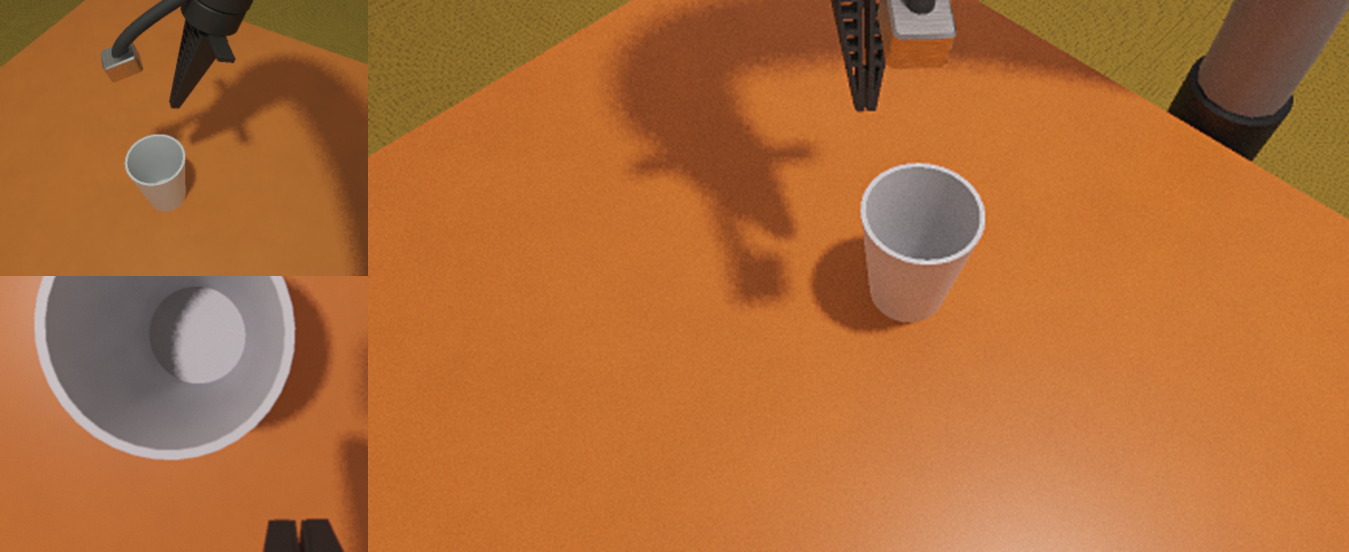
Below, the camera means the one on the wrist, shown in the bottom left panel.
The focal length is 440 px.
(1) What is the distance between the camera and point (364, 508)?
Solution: 9.2 in
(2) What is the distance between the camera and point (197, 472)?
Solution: 9.5 in
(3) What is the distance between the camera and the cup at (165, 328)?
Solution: 8.9 in
